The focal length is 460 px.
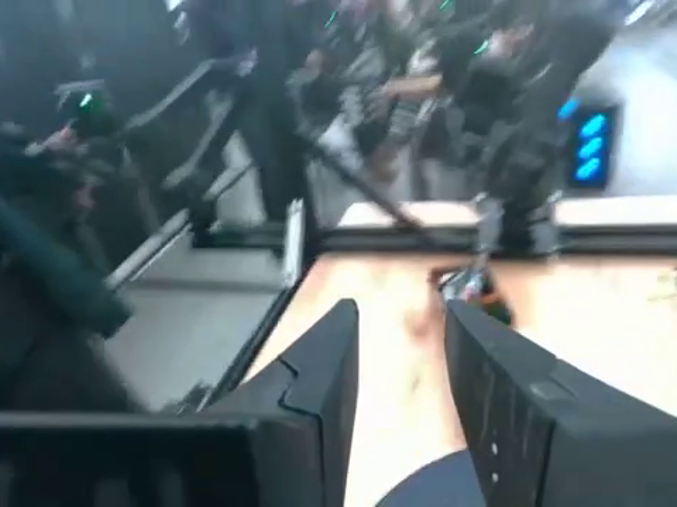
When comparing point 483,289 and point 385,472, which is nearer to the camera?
point 385,472

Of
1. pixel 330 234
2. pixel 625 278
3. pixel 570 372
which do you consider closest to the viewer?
pixel 570 372

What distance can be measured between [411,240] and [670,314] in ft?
1.289

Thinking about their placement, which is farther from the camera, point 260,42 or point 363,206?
point 363,206

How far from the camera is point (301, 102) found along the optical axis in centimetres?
73.2

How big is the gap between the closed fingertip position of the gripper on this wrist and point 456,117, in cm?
44.5

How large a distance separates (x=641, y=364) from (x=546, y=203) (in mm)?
277

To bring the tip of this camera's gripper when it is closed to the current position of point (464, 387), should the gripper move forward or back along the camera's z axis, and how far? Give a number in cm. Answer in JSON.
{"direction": "back", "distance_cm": 1.8}

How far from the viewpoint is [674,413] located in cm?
45.8

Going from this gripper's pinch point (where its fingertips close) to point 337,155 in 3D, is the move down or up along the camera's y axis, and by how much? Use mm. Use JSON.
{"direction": "up", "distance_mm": 179}

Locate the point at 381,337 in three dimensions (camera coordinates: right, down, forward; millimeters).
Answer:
(60, 117, 640)

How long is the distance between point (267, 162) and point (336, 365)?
755 mm

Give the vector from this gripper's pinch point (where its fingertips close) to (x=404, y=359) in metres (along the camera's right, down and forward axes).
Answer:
(0.072, 0.120, 0.489)

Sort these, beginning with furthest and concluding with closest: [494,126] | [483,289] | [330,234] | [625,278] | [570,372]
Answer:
[330,234]
[625,278]
[483,289]
[494,126]
[570,372]

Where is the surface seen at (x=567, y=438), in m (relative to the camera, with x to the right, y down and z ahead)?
(0.029, 0.023, 0.056)

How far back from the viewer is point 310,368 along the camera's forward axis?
0.236ft

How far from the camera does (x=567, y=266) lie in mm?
688

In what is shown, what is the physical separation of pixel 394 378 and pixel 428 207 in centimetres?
45.1

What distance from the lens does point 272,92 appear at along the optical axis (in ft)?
2.349

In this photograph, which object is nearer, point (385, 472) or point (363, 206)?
point (385, 472)

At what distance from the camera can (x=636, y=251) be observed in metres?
0.678

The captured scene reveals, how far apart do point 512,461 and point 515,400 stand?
0.010m

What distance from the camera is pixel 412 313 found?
26.38 inches

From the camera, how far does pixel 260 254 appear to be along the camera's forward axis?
0.906 metres

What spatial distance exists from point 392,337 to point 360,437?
0.529ft

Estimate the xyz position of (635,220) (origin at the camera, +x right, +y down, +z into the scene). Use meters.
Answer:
(0.482, -0.054, 0.726)

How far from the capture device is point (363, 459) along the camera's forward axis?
48.7 centimetres
